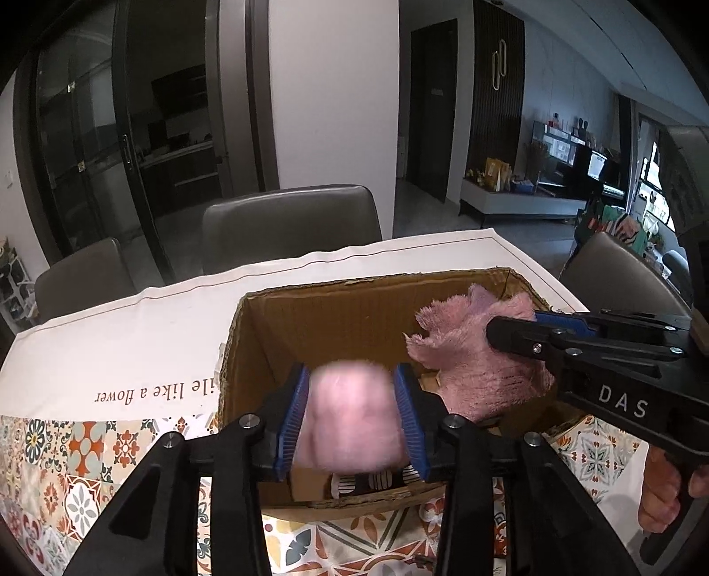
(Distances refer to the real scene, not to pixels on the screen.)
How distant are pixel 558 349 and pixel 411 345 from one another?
0.321 ft

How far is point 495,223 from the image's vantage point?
2275mm

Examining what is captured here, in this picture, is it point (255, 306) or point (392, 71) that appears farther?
point (392, 71)

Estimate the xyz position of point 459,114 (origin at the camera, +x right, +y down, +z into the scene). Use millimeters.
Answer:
(1011, -1754, 1964)

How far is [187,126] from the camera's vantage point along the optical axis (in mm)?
2338

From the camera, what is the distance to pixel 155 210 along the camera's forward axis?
2.500 meters

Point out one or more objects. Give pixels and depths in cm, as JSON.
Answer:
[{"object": "pink fluffy cloth", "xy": [479, 355], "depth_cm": 14.4}, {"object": "bench", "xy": [133, 337], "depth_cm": 35.0}, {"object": "open cardboard box", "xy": [337, 310], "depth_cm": 21.2}]

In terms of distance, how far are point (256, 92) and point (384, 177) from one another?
75.3cm

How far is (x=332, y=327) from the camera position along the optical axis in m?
0.221

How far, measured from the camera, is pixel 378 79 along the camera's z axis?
92.9cm

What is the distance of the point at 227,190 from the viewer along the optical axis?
1.326m

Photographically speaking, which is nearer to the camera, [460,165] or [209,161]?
[460,165]

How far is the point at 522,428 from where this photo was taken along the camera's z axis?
19.2cm

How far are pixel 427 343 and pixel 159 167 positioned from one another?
3.396m

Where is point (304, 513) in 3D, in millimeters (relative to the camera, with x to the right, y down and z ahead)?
(-23, 106, 104)

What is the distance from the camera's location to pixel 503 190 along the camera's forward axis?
1.966 m

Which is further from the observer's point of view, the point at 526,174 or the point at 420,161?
the point at 420,161

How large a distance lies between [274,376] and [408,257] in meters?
0.350
